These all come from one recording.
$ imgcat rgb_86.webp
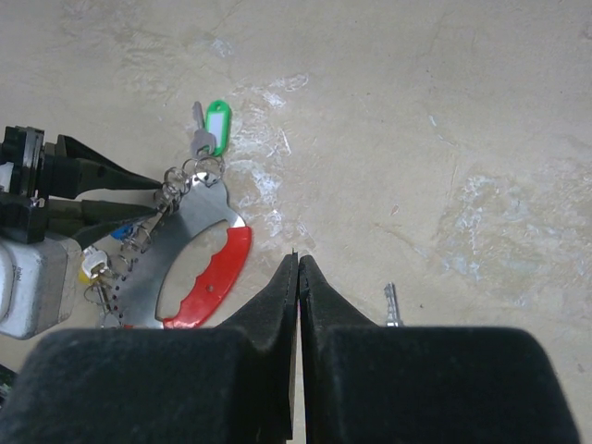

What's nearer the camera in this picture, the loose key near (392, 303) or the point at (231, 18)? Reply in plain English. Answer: Looking at the loose key near (392, 303) and the point at (231, 18), the camera sits closer to the loose key near (392, 303).
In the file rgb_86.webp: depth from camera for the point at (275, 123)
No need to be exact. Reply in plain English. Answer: The camera is separated from the point at (275, 123) by 30 centimeters.
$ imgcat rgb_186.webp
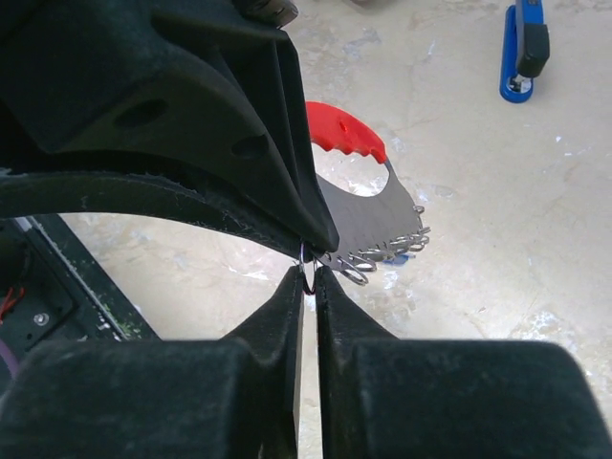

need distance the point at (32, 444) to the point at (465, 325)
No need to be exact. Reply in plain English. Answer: As the crow flies, the point at (32, 444) to the point at (465, 325) is 39 centimeters.
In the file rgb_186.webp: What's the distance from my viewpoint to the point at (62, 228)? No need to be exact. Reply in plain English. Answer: In camera coordinates, the point at (62, 228) has a depth of 46 centimeters.
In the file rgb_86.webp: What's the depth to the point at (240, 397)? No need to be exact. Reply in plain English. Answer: By my estimate, the point at (240, 397) is 4 centimeters from the camera.
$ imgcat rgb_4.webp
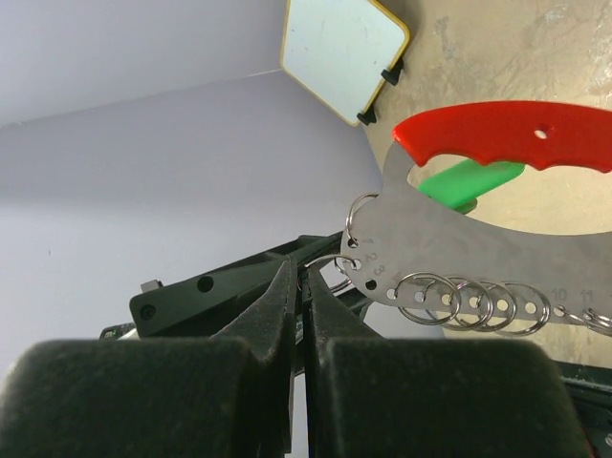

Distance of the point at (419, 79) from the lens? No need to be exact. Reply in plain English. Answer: The distance from the camera to the point at (419, 79) is 57 centimeters.
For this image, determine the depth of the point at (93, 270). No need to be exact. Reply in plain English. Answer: The distance between the lens and the point at (93, 270) is 73 centimeters.
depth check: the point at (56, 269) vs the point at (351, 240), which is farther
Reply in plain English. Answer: Comparing the point at (56, 269) with the point at (351, 240), the object at greater depth is the point at (56, 269).
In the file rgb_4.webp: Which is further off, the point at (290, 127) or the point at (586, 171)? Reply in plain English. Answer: For the point at (290, 127) versus the point at (586, 171), the deeper object is the point at (290, 127).
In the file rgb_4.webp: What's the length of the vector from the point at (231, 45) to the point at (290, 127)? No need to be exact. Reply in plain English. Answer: The Euclidean distance from the point at (231, 45) to the point at (290, 127) measures 21 centimeters.
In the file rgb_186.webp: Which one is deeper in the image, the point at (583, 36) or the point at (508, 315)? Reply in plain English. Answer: For the point at (508, 315) versus the point at (583, 36), the deeper object is the point at (583, 36).
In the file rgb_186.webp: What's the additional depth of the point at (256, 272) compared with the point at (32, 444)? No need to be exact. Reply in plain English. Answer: Subtracting the depth of the point at (32, 444) from that of the point at (256, 272) gives 38 centimeters.
